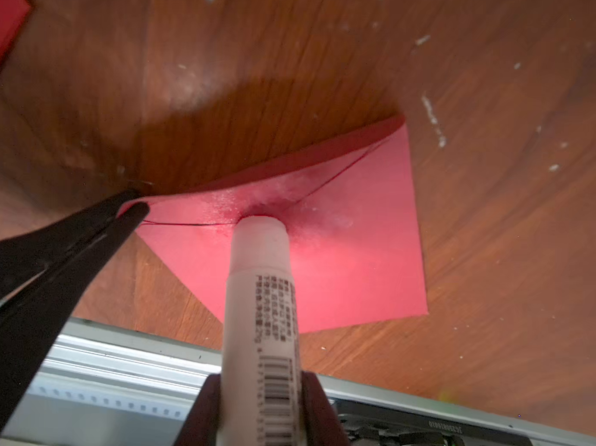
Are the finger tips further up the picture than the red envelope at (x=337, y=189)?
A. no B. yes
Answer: A
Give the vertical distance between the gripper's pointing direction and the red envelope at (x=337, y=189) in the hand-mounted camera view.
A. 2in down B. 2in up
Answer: B
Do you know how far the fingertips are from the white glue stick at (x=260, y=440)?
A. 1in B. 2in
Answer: A
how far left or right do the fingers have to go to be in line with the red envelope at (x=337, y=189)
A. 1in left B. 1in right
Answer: B
